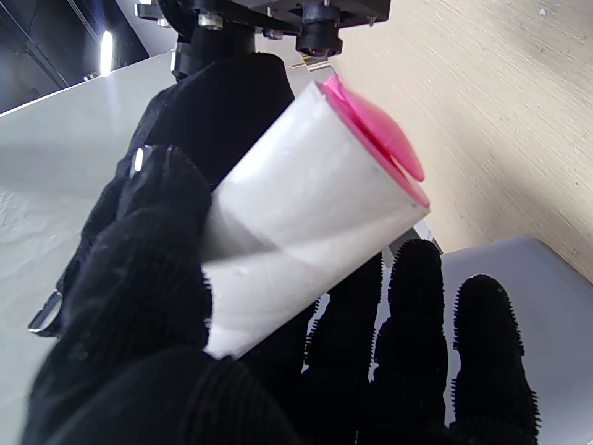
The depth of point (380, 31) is 0.471 m.
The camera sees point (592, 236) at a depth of 0.226 m.
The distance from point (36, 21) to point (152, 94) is 4.436 m.
